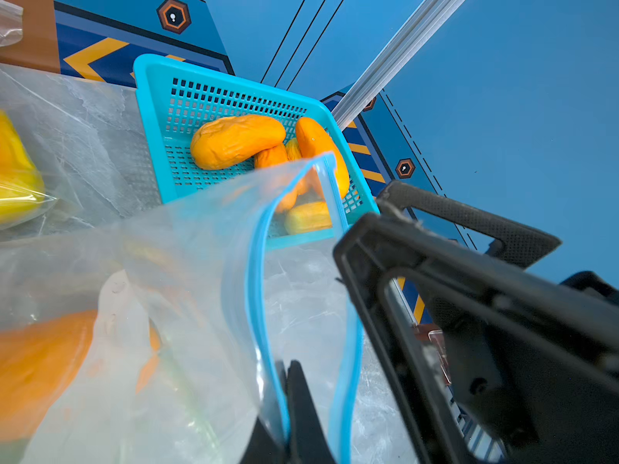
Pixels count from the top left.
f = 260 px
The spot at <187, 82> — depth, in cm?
34.4 centimetres

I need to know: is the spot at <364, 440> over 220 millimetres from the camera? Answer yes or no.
yes

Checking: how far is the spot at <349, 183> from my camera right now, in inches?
18.3 inches

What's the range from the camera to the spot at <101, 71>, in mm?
372 millimetres

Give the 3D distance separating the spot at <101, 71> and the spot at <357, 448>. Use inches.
25.6 inches

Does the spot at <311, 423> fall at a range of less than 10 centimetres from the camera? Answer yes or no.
yes

